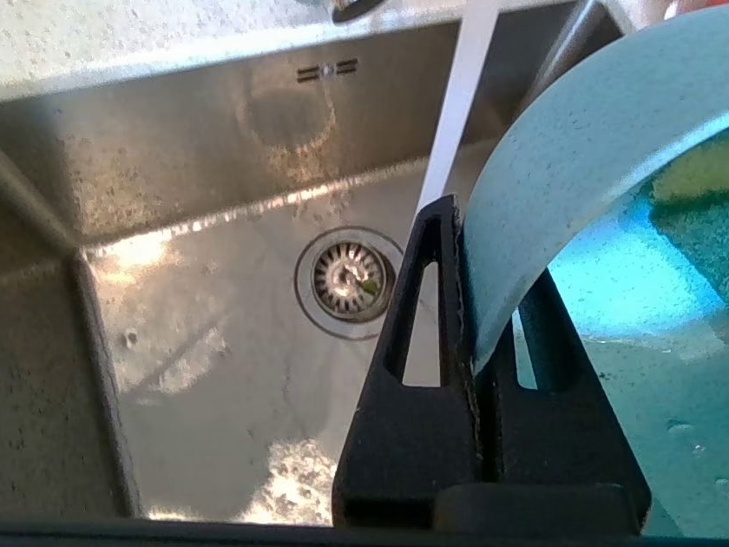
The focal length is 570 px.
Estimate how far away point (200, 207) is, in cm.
50.8
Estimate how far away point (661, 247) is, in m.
0.163
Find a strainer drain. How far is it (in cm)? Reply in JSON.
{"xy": [350, 259], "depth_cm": 54.2}
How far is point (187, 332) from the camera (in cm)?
48.4
